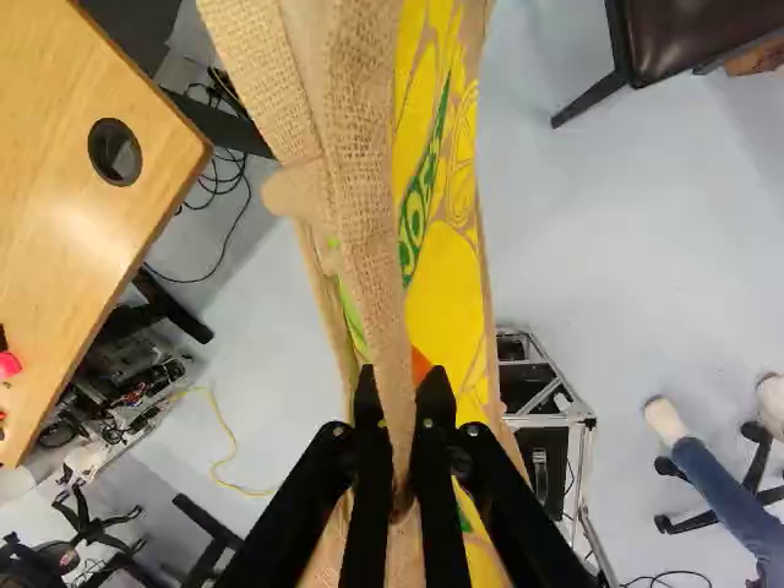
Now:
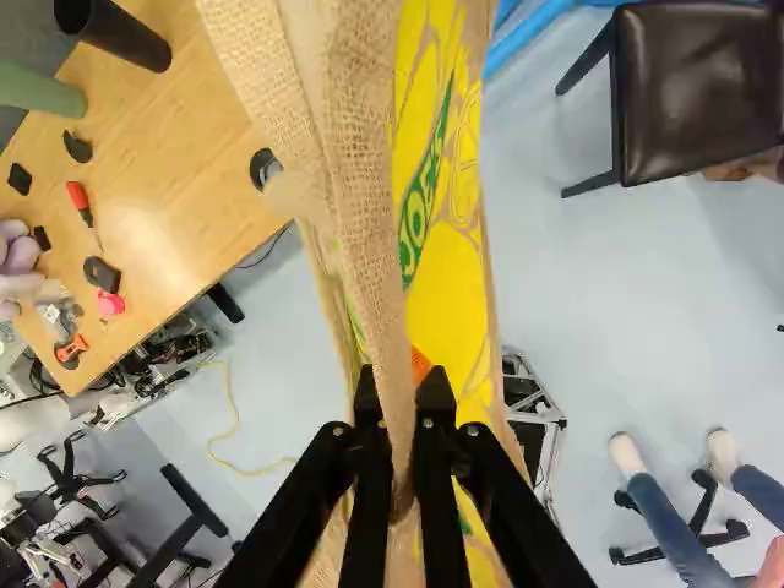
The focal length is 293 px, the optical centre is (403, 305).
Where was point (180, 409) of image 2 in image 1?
[175, 440]
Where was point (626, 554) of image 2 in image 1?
[674, 522]
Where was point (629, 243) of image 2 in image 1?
[643, 172]
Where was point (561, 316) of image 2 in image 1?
[571, 276]
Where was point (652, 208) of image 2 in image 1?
[667, 124]
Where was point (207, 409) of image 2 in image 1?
[202, 436]
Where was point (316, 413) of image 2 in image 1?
[315, 424]
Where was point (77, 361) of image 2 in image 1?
[3, 432]
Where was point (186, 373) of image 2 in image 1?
[157, 409]
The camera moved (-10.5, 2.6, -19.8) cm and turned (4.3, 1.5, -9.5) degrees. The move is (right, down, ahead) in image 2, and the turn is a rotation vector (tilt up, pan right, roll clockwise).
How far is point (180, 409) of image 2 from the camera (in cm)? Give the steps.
In image 1: (175, 440)
Lens distortion: small
Corrected for the turn = (175, 440) rotated by (-4.3, -1.5, 9.5) degrees = (132, 428)
Disparity in x = 132 − 180 = -48 px
Pixels from centre = 132 − 403 = -271 px
Depth = (focal length × move right − pixels from centre × move ahead) / disparity = (293 × (-10.5) − (-271) × (-19.8)) / (-48) = (-3076.5 − 5365.8) / (-48) = -8442.3 / (-48) = 175.9 cm
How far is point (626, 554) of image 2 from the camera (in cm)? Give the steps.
In image 1: (674, 522)
Lens distortion: too large to triangulate
Estimated depth ≈ 152.6 cm
